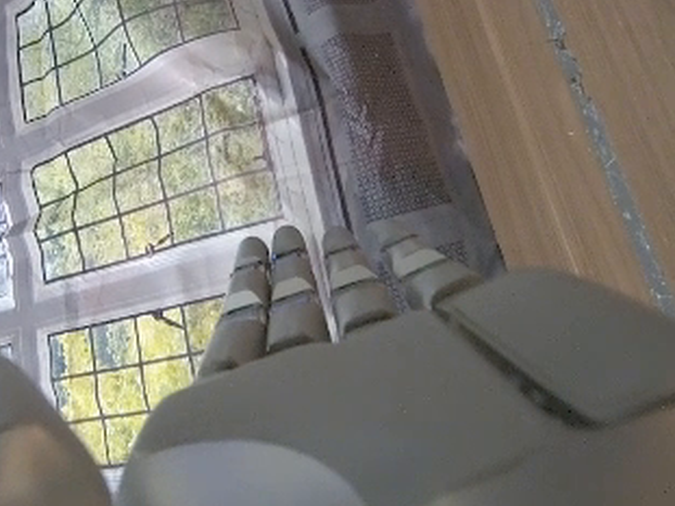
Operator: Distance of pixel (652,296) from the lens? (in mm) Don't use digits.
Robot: three hundred forty-three millimetres
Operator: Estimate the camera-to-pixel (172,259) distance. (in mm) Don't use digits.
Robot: five hundred fifty-eight millimetres
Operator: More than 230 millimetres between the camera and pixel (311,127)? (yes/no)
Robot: yes
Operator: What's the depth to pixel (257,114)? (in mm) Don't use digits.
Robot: five hundred fifty-nine millimetres
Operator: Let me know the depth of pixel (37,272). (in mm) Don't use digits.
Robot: five hundred ninety-two millimetres
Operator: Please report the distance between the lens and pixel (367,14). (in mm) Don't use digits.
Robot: six hundred eleven millimetres
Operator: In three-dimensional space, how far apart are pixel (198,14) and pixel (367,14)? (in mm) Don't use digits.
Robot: two hundred eight millimetres
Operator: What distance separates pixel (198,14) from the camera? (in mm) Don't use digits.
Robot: five hundred seventy millimetres
